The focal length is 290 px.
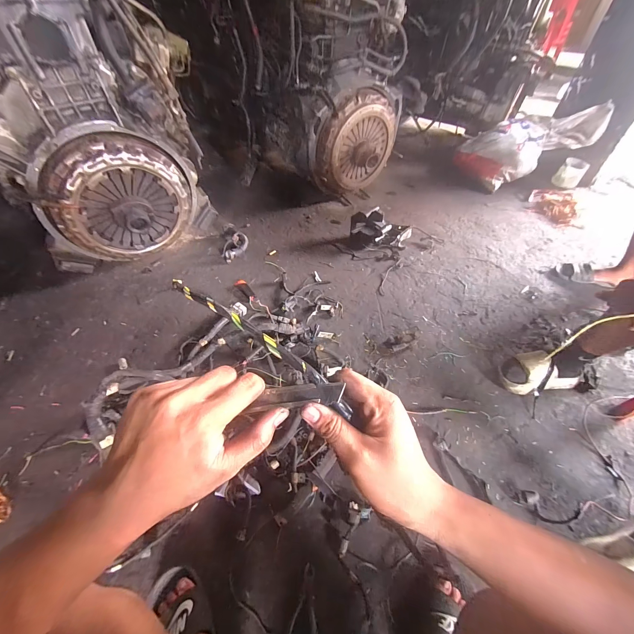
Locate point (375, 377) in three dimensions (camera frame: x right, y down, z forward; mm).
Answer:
(196, 201, 966)

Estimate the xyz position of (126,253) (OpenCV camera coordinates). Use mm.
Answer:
(-802, -266, 1254)

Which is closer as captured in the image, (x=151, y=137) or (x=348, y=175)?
(x=151, y=137)

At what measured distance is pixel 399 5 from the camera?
4.056 feet

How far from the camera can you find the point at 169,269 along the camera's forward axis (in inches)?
52.22

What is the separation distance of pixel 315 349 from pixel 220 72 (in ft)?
6.970

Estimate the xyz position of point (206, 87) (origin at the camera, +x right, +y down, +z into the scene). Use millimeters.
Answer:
(-767, -1609, 2061)

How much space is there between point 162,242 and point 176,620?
125.1 cm

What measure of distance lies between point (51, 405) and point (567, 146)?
2798mm

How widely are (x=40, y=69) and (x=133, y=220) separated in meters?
0.451

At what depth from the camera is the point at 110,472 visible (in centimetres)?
21.5

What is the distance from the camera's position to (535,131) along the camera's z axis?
1.786 meters

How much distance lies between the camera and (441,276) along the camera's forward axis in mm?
1285

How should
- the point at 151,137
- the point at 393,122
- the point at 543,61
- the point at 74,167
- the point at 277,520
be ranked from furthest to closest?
the point at 543,61
the point at 393,122
the point at 151,137
the point at 74,167
the point at 277,520

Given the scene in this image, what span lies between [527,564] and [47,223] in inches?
58.15

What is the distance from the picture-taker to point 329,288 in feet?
4.027

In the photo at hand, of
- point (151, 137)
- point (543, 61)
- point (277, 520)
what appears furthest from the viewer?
point (543, 61)

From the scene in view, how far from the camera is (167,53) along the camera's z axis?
3.464ft

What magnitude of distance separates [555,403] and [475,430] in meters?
0.288

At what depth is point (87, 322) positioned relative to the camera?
1.116 meters

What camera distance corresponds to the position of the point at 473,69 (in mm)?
1925

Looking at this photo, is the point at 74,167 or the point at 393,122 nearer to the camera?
the point at 74,167

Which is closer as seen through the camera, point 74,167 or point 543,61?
point 74,167
